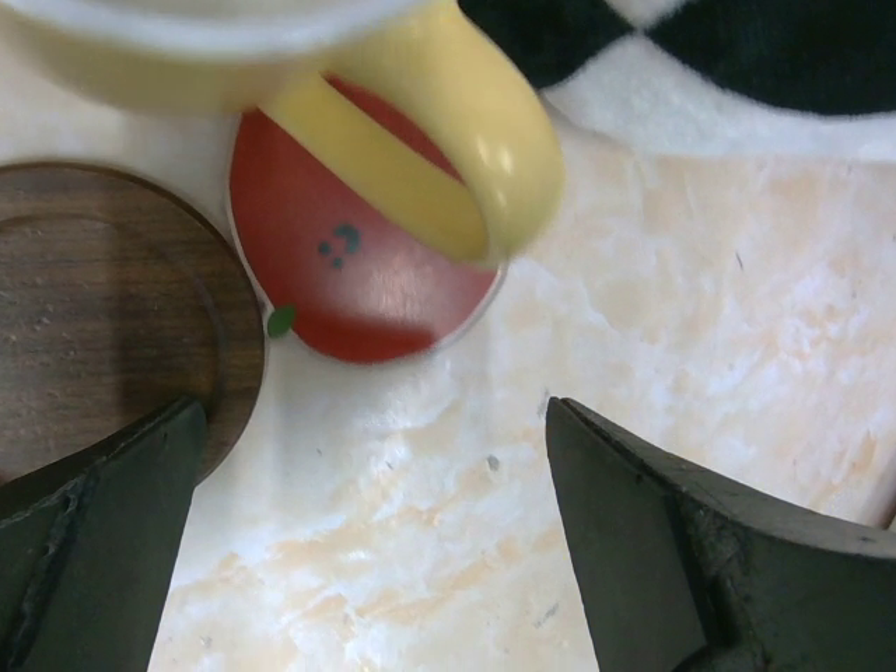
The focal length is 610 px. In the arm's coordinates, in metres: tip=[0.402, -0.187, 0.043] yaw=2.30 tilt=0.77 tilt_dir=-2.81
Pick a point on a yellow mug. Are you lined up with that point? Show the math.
Yellow mug: pixel (416, 62)
Going straight down, the gripper lands at: (339, 390)
Error right in the image: about -0.020 m, after correcting for the viewing angle (in raw pixels, the point is right of the landing spot)
Error up in the image: about 0.063 m
Image right, in the arm's axes = (cos(yaw), sin(yaw)) = (cos(2.30), sin(2.30)) = (-0.666, 0.746)
Image up, in the arm's axes = (-sin(yaw), cos(yaw)) = (-0.746, -0.666)
Move = error right * image right + error up * image up = -0.020 * (-0.666, 0.746) + 0.063 * (-0.746, -0.666) = (-0.034, -0.057) m
Target = tip + move = (0.402, -0.187) + (-0.034, -0.057) = (0.368, -0.244) m
Distance to move = sqrt((-0.034)^2 + (-0.057)^2) = 0.066 m
Lined up (within 0.02 m)? 0.066 >= 0.02, so no
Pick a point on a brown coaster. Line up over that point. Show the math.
Brown coaster: pixel (53, 304)
Going straight down, the gripper lands at: (339, 390)
Error right in the image: about -0.072 m
Error up in the image: about 0.028 m
Image right, in the arm's axes = (cos(yaw), sin(yaw)) = (cos(2.30), sin(2.30)) = (-0.666, 0.746)
Image up, in the arm's axes = (-sin(yaw), cos(yaw)) = (-0.746, -0.666)
Move = error right * image right + error up * image up = -0.072 * (-0.666, 0.746) + 0.028 * (-0.746, -0.666) = (0.027, -0.072) m
Target = tip + move = (0.402, -0.187) + (0.027, -0.072) = (0.429, -0.259) m
Distance to move = sqrt(0.027^2 + (-0.072)^2) = 0.077 m
Lined up already (within 0.02 m)? 0.077 >= 0.02, so no
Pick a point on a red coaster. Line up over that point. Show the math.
Red coaster: pixel (375, 300)
Going straight down, the gripper lands at: (339, 390)
Error right in the image: about 0.011 m
Error up in the image: about 0.025 m
Image right, in the arm's axes = (cos(yaw), sin(yaw)) = (cos(2.30), sin(2.30)) = (-0.666, 0.746)
Image up, in the arm's axes = (-sin(yaw), cos(yaw)) = (-0.746, -0.666)
Move = error right * image right + error up * image up = 0.011 * (-0.666, 0.746) + 0.025 * (-0.746, -0.666) = (-0.026, -0.008) m
Target = tip + move = (0.402, -0.187) + (-0.026, -0.008) = (0.376, -0.195) m
Distance to move = sqrt((-0.026)^2 + (-0.008)^2) = 0.027 m
Lined up already (within 0.02 m)? 0.027 >= 0.02, so no
